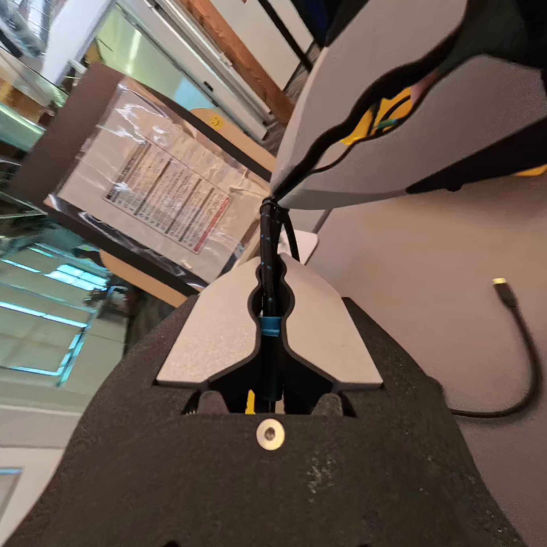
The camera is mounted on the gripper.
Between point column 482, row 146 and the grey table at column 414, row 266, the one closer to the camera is point column 482, row 146.
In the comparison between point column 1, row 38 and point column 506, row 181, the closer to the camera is point column 506, row 181.
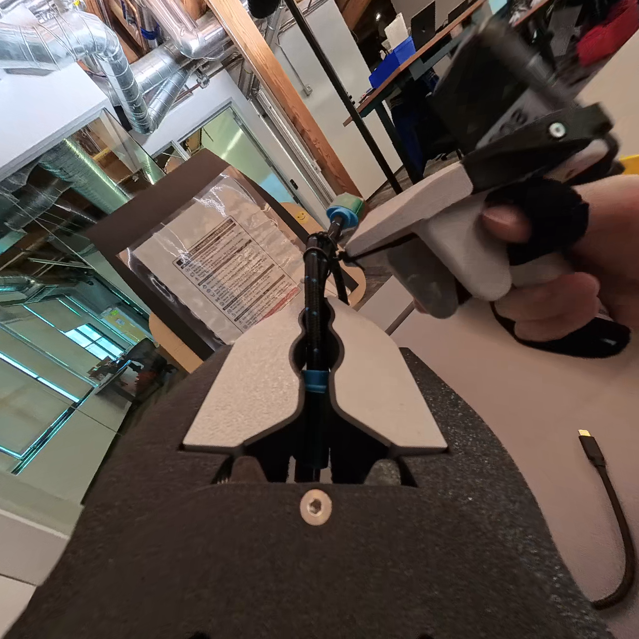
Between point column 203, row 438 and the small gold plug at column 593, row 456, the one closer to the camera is point column 203, row 438.
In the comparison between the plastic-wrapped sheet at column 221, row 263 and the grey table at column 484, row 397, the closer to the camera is the grey table.
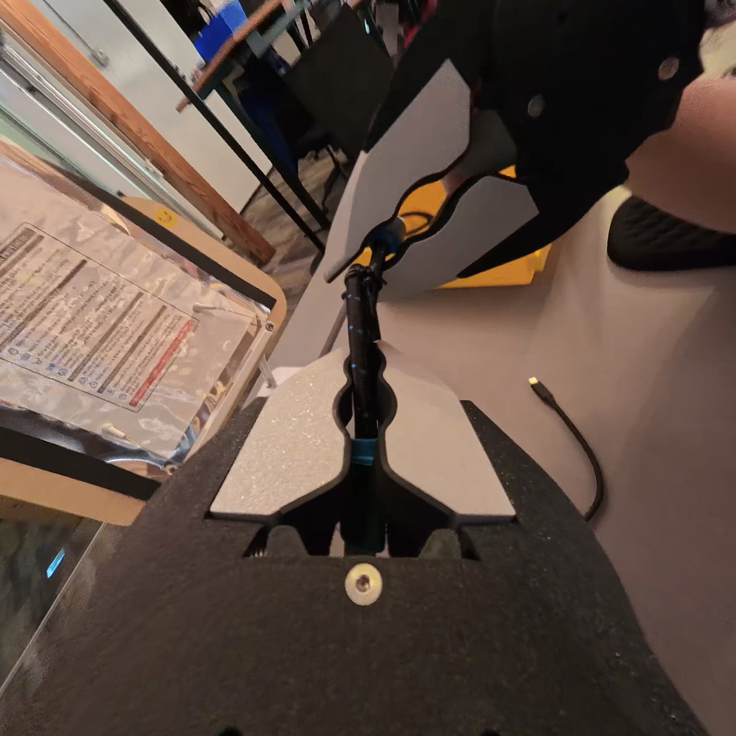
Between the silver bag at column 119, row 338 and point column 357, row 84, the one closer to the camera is the silver bag at column 119, row 338.
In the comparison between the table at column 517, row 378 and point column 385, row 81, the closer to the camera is the table at column 517, row 378.
